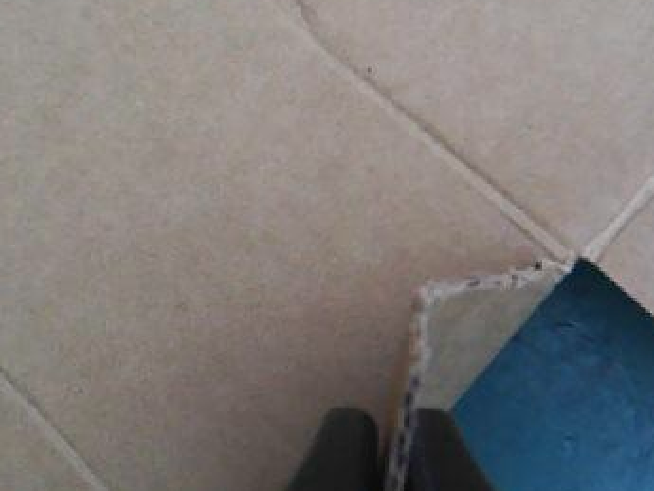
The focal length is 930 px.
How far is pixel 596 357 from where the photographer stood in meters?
0.222

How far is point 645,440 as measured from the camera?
21.9cm

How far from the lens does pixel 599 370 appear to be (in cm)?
22.1

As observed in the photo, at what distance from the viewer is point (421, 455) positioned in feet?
0.341
